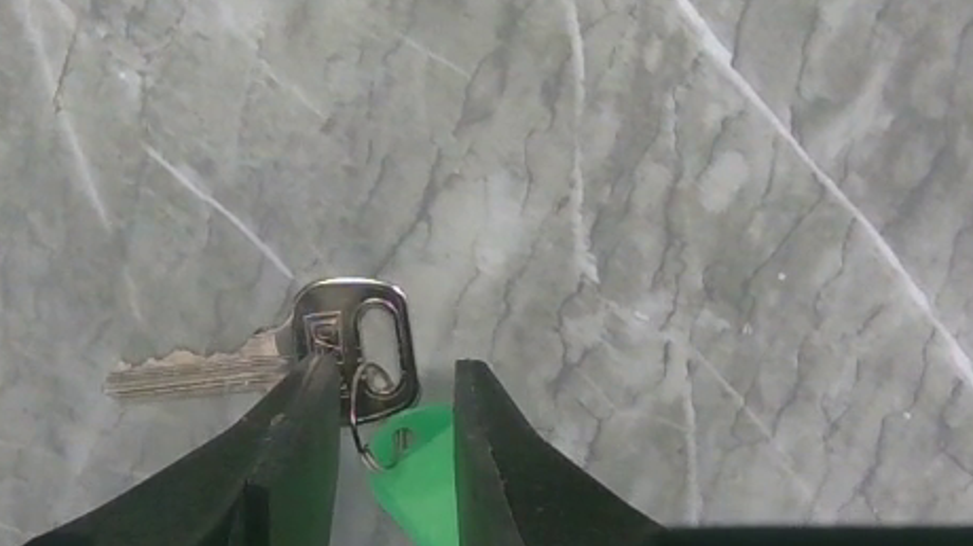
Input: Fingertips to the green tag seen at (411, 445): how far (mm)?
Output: 13
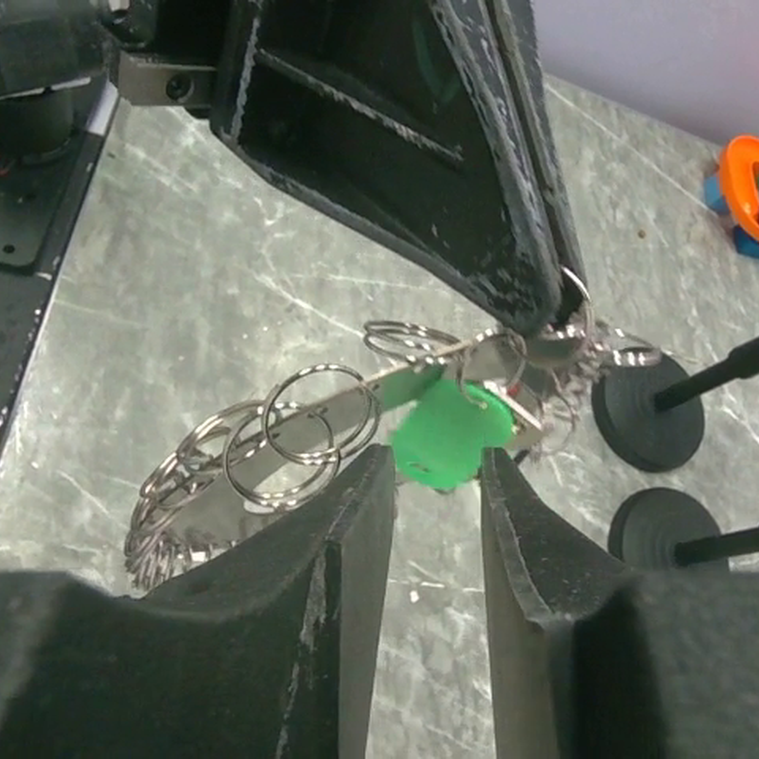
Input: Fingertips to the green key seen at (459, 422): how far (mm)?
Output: 10
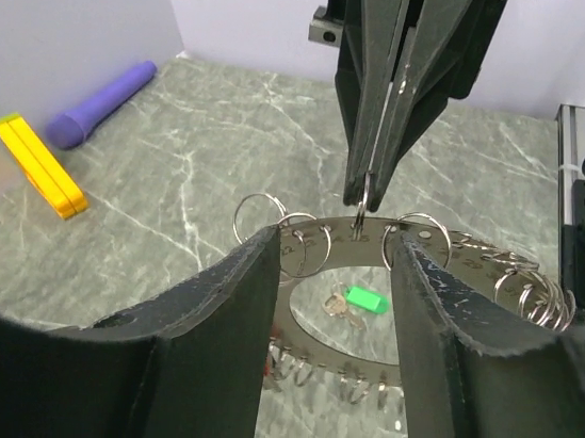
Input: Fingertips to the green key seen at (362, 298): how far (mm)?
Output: 354
